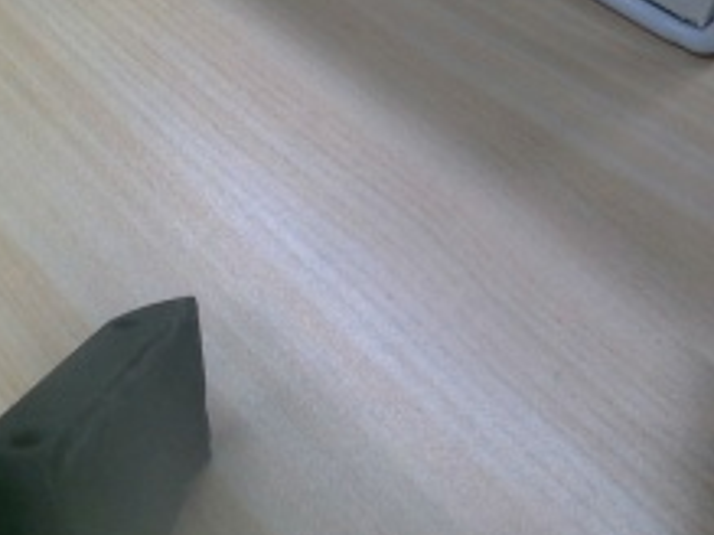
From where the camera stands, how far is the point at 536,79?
138mm

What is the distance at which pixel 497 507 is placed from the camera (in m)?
0.097

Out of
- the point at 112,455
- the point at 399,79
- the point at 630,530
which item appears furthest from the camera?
the point at 399,79

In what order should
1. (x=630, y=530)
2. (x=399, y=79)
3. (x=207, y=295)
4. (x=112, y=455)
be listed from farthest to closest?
(x=399, y=79)
(x=207, y=295)
(x=630, y=530)
(x=112, y=455)

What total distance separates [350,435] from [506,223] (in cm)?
4.6

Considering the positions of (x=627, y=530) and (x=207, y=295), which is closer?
(x=627, y=530)

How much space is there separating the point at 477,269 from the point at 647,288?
0.092 ft

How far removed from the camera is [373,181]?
0.420ft

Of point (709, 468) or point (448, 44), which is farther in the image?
point (448, 44)

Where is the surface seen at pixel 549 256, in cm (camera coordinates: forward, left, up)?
(11.7, -3.3, 0.2)

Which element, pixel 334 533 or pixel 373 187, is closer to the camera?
pixel 334 533

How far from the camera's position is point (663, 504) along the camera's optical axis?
9.5cm

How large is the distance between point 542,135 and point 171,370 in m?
0.082

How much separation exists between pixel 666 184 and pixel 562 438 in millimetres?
52

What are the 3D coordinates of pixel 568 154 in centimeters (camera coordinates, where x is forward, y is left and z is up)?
(12.8, -3.9, 2.1)

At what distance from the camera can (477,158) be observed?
129mm

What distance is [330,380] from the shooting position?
0.357 feet

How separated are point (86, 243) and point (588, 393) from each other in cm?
8.7

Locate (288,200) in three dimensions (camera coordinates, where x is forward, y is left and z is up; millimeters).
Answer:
(127, 12, 12)

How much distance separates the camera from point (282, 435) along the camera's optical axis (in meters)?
0.105

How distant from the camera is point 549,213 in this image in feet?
0.400

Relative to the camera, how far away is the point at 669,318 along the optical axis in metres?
0.110

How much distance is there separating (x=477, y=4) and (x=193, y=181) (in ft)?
0.231
